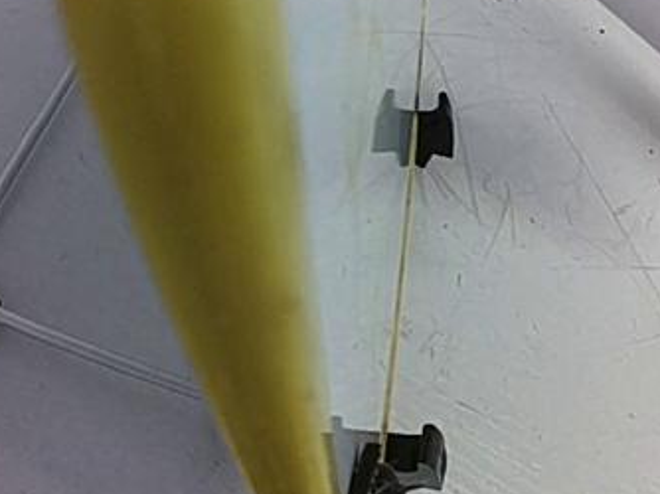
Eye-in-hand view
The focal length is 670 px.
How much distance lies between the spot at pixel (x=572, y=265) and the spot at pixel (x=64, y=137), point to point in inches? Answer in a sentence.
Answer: That's roughly 9.8 in.
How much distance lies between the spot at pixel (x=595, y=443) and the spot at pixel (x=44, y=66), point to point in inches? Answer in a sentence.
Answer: That's roughly 11.1 in.
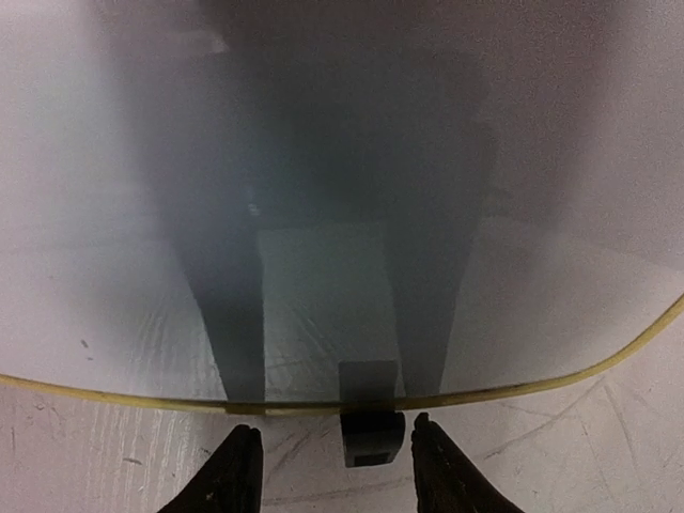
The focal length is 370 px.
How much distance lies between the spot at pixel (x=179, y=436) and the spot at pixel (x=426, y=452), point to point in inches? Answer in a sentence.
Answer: That's roughly 3.0 in.
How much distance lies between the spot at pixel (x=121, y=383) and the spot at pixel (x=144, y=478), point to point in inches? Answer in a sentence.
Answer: That's roughly 1.4 in.
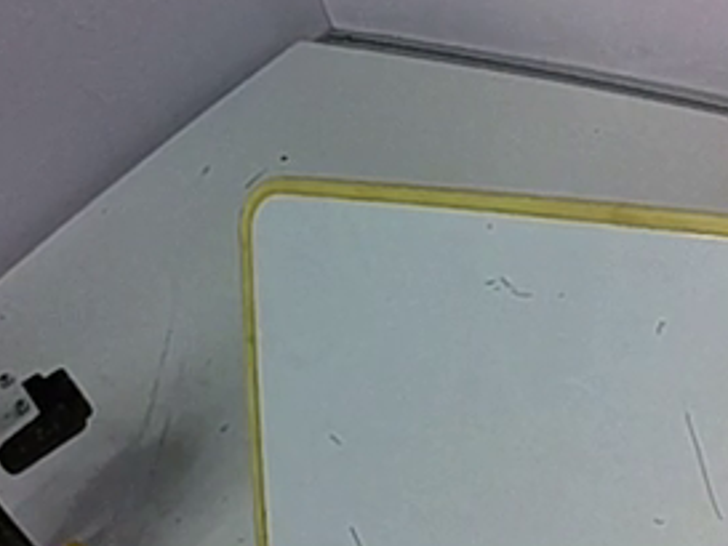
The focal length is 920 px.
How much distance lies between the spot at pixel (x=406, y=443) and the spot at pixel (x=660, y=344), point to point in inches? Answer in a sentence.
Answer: That's roughly 3.9 in.
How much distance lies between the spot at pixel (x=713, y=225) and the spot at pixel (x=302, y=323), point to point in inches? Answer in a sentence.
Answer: That's roughly 5.9 in.
